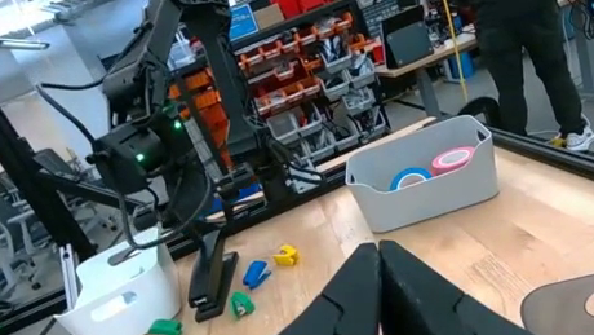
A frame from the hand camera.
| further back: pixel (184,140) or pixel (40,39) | pixel (40,39) |
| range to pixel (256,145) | 0.721 m |
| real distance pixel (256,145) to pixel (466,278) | 0.426 m |
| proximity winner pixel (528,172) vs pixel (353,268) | pixel (353,268) |
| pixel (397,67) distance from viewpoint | 2.327 m |
